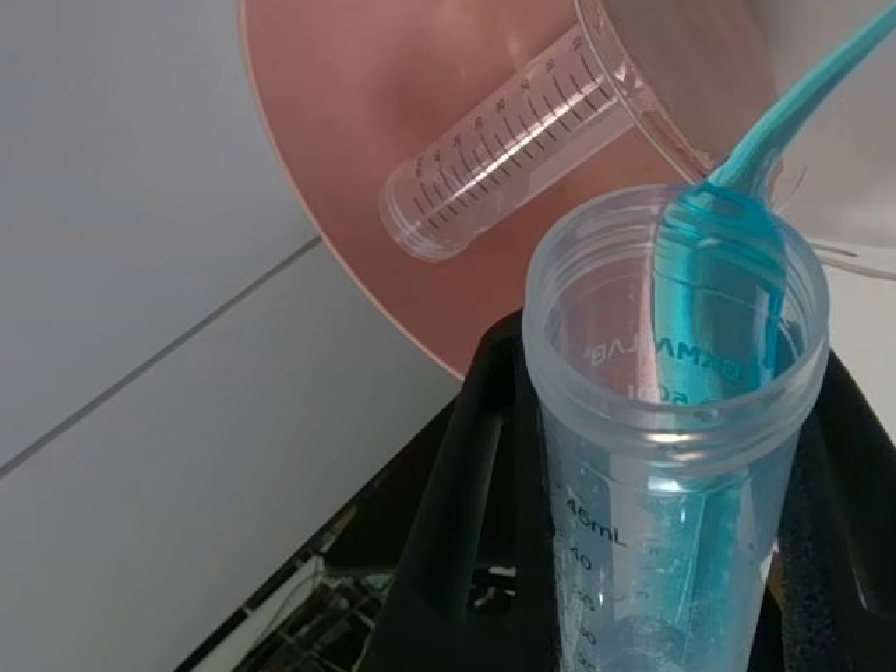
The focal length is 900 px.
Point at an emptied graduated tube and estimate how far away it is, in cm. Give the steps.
Location: (549, 119)
Edge pixels: (470, 112), (533, 196)
Size in pixels = sqrt((533 - 470)^2 + (196 - 112)^2) = 105 px
Actual size: about 2.7 cm
Depth = focal length * actual size / size in pixels = 900 * 2.7 / 105 = 23.1 cm
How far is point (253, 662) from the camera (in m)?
2.434
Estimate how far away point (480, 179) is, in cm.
24.4
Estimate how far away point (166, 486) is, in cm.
46.7
